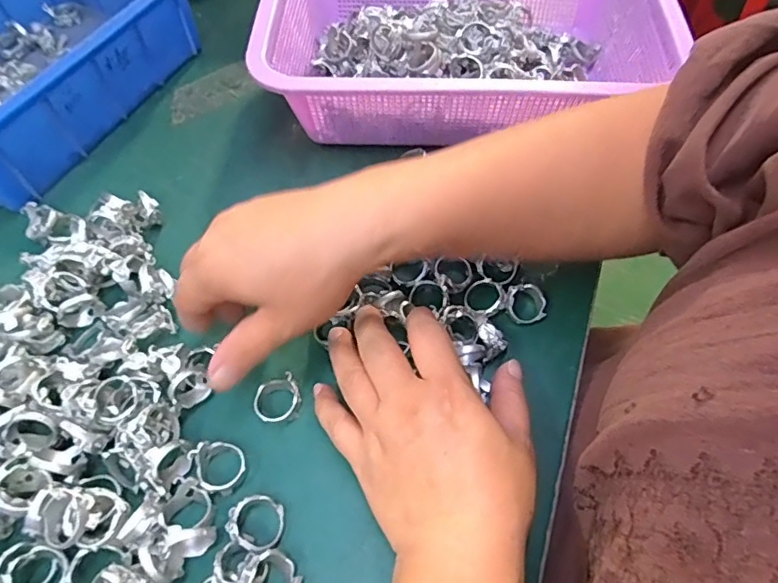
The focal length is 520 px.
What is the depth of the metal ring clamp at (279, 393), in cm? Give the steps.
Endpoints: (287, 371), (287, 421)
Real span ≈ 2.8 cm
Apparent span = 421 − 371 = 50 px
Depth = focal length × real span ÷ apparent span = 520 × 2.8 ÷ 50 = 29.1 cm
